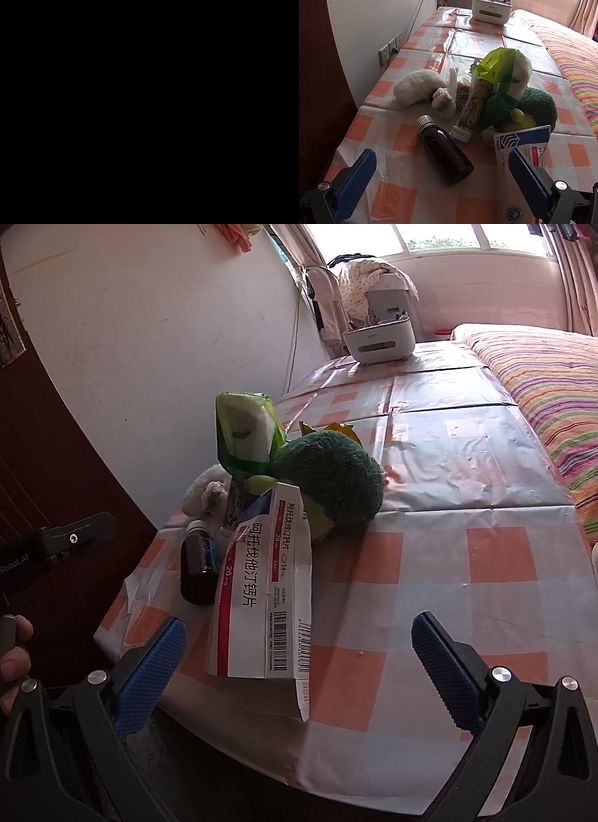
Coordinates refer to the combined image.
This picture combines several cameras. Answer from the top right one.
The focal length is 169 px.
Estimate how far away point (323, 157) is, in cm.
23.7
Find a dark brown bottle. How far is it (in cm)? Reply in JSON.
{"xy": [445, 150], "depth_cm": 22.1}
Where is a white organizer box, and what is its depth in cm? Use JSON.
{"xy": [491, 9], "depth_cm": 69.6}
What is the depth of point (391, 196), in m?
0.20
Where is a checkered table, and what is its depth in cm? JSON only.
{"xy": [429, 201], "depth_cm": 20.1}
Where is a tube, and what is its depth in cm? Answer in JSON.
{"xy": [472, 107], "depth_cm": 25.4}
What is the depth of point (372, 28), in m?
0.60
